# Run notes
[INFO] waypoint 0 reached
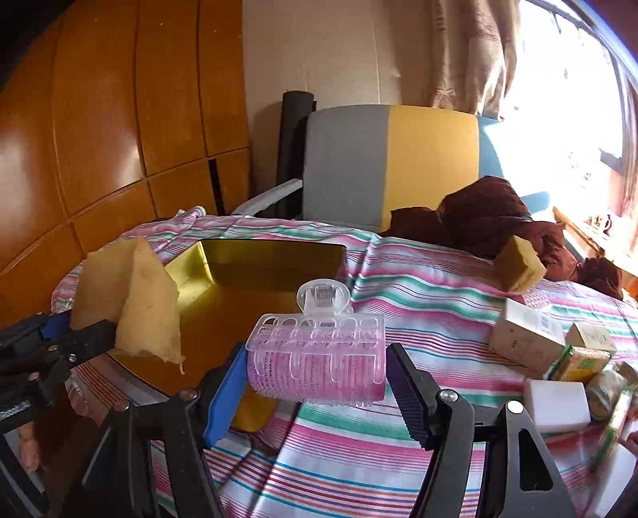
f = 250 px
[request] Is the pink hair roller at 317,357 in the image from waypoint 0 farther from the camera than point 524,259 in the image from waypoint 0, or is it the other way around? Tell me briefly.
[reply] Point 524,259 in the image from waypoint 0, by depth.
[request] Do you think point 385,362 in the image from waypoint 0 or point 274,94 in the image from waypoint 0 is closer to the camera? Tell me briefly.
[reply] That would be point 385,362 in the image from waypoint 0.
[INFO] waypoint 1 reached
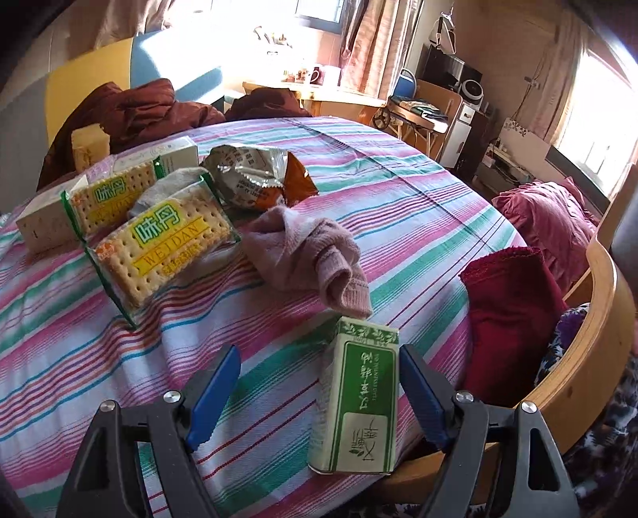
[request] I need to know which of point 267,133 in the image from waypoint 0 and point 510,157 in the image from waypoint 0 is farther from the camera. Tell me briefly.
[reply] I think point 267,133 in the image from waypoint 0.
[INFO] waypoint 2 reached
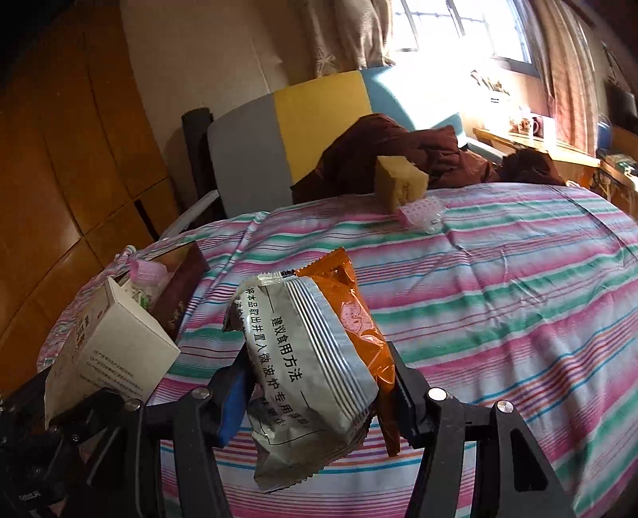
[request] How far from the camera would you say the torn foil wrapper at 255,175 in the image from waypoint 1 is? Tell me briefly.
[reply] 6.5 in or so.
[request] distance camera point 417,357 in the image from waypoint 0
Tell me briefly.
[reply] It's roughly 9.3 in from the lens.
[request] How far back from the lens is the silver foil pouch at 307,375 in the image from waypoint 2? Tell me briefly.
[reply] 3.2 in.
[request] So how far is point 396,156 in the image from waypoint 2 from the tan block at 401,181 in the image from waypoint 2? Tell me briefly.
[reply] The distance is about 2.6 in.
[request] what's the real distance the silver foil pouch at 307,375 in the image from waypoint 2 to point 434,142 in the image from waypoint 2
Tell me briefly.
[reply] Approximately 17.3 in.
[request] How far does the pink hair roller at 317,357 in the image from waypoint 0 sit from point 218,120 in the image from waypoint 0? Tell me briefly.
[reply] They're about 55.2 in apart.
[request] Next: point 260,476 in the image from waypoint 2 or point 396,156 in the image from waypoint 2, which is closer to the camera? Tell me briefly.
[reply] That's point 260,476 in the image from waypoint 2.
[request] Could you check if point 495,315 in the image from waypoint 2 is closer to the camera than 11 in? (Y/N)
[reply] Y.
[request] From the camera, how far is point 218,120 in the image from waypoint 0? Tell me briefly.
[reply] 40.9 in or so.
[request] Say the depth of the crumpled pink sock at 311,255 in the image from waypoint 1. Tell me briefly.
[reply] It's 5.1 in away.
